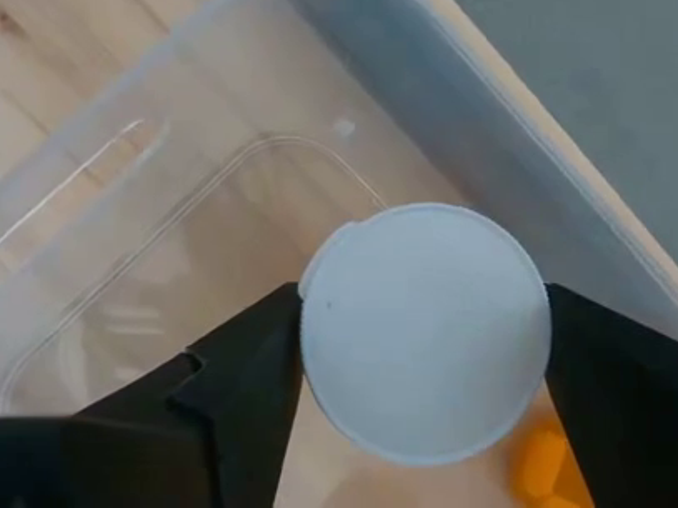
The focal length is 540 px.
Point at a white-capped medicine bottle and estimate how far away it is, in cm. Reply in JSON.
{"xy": [420, 323], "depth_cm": 9.7}
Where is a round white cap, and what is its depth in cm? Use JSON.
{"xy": [345, 300], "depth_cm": 9.6}
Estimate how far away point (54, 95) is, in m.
0.147
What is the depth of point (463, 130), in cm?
17.4
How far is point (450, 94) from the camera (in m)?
0.173
